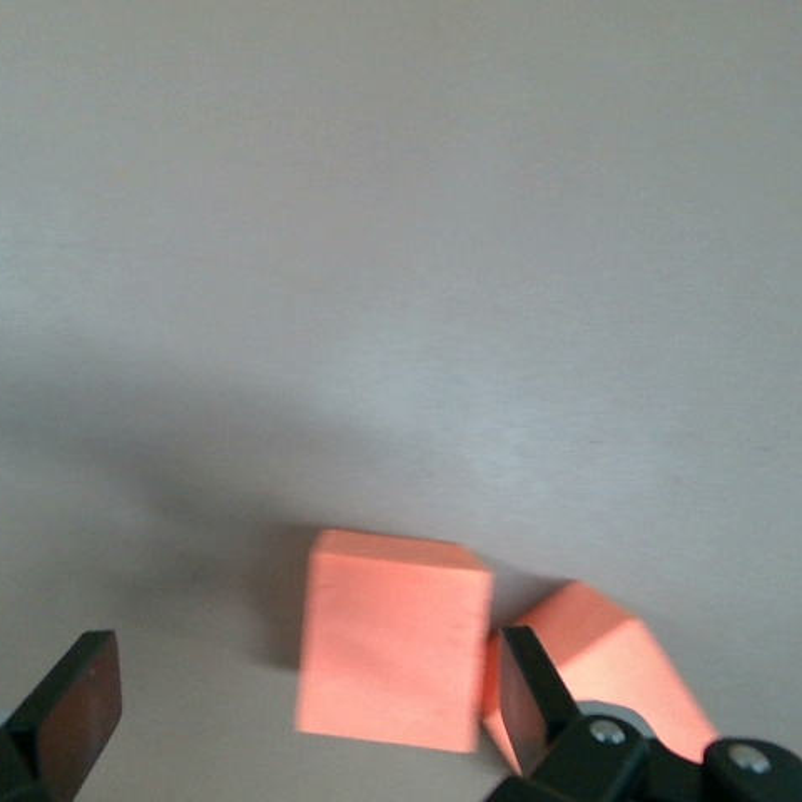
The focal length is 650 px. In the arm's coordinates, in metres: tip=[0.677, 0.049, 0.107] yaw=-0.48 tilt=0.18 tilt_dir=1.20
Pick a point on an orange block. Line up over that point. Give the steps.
Orange block: at (391, 637)
Where the gripper would land: (324, 587)
Gap right in the picture ≈ 0.023 m
Gap up in the picture ≈ -0.018 m
Picture right, in the arm's axes = (cos(yaw), sin(yaw)) = (cos(-0.48), sin(-0.48)) = (0.887, -0.462)
Picture up, in the arm's axes = (-sin(yaw), cos(yaw)) = (0.462, 0.887)
Move = gap right × picture right + gap up × picture up = 0.023 × (0.887, -0.462) + (-0.018) × (0.462, 0.887) = (0.012, -0.027) m
Target = tip + move = (0.677, 0.049) + (0.012, -0.027) = (0.689, 0.022) m
Distance to move = √(0.012² + (-0.027)²) = 0.030 m
Lined up to begin with (within 0.02 m)? 0.030 ≥ 0.02, so no
